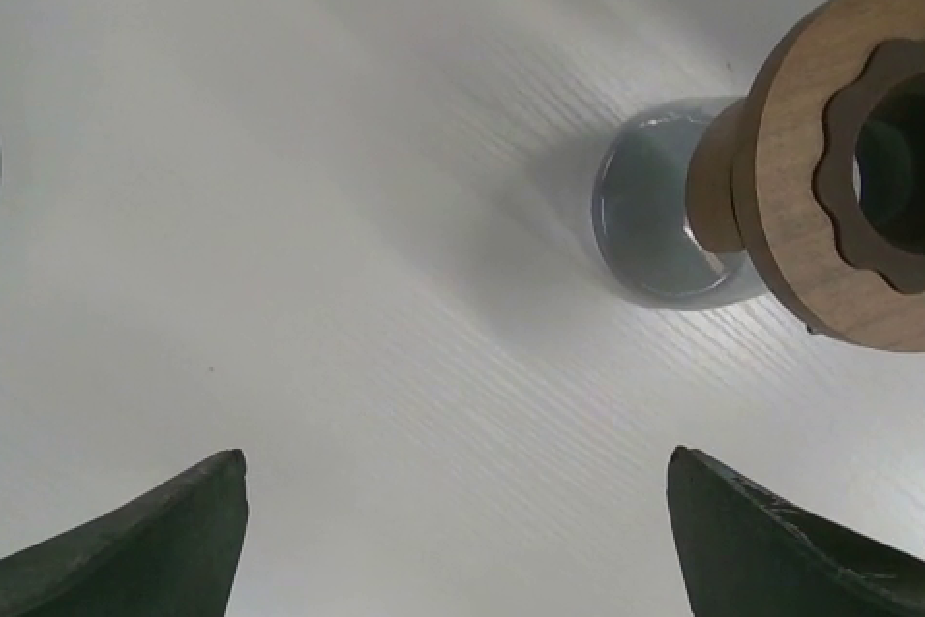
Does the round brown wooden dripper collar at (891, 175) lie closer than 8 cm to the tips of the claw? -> no
